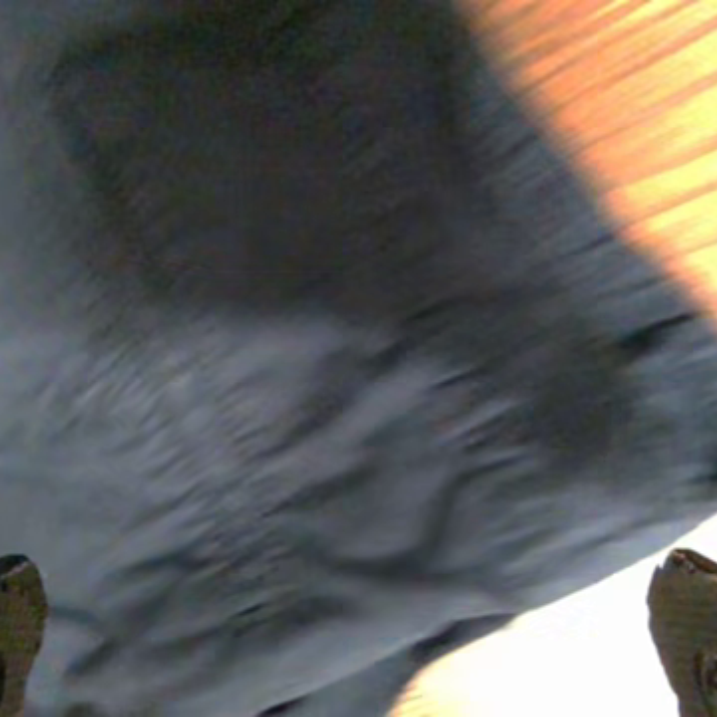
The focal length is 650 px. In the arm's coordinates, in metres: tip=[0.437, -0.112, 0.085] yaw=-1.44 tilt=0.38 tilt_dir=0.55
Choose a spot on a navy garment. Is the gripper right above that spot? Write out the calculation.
Navy garment: pixel (194, 319)
Where the gripper would land: (396, 443)
Error right in the image ≈ -0.061 m
Error up in the image ≈ 0.035 m
Image right, in the arm's axes = (cos(yaw), sin(yaw)) = (cos(-1.44), sin(-1.44)) = (0.130, -0.991)
Image up, in the arm's axes = (-sin(yaw), cos(yaw)) = (0.991, 0.130)
Move = error right * image right + error up * image up = -0.061 * (0.130, -0.991) + 0.035 * (0.991, 0.130) = (0.027, 0.065) m
New position = tip + move = (0.437, -0.112) + (0.027, 0.065) = (0.464, -0.047) m
Length of the move = sqrt(0.027^2 + 0.065^2) = 0.070 m
Lined up (within 0.02 m)? 0.070 >= 0.02, so no
